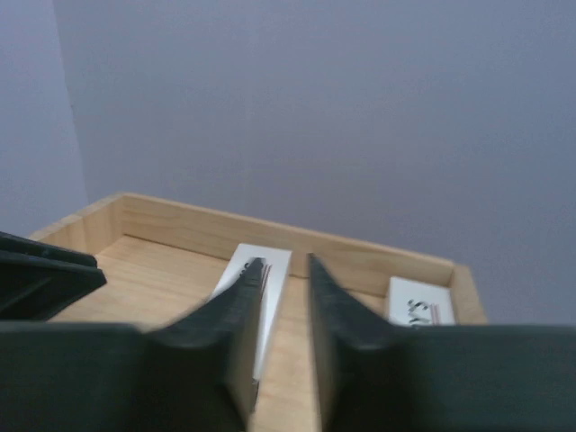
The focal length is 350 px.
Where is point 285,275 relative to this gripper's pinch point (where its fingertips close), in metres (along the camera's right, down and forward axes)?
(-0.001, 0.034, 0.191)

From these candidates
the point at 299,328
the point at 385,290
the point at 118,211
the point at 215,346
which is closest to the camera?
the point at 215,346

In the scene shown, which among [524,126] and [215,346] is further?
[524,126]

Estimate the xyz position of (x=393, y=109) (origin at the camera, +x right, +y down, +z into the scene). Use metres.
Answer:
(0.142, -0.149, 0.475)

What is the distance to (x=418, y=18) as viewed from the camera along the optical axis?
0.426 m

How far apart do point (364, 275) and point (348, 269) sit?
0.058ft

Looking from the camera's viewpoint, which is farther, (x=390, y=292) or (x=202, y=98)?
(x=202, y=98)

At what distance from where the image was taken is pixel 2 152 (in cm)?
58.4

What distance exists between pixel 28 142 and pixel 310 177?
0.502 m

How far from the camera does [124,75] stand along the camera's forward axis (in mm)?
595

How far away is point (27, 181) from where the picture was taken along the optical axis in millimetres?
634

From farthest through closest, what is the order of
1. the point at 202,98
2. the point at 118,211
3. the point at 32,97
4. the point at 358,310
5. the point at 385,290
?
the point at 32,97 > the point at 202,98 > the point at 118,211 > the point at 385,290 > the point at 358,310

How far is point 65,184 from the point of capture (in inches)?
27.61

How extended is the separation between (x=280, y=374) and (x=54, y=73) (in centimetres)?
66.1

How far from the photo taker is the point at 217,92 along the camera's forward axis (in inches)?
21.59

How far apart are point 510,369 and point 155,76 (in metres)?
0.644

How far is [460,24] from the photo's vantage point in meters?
0.415

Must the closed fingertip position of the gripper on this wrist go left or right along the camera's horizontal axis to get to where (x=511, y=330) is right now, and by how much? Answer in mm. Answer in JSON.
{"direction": "right", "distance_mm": 23}

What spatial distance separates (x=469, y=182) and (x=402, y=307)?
25.6 centimetres

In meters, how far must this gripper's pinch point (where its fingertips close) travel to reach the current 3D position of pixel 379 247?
0.229

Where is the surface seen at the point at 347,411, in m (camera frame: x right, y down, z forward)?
(0.011, 0.035, 0.063)

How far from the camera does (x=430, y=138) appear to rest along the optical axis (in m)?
0.474

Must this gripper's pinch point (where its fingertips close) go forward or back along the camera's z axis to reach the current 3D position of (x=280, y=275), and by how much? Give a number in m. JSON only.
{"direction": "forward", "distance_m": 0.183}

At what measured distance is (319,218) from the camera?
0.567 meters

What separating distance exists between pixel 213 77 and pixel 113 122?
9.10 inches

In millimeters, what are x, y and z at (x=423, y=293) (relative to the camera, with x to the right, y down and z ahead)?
(125, 68, 326)
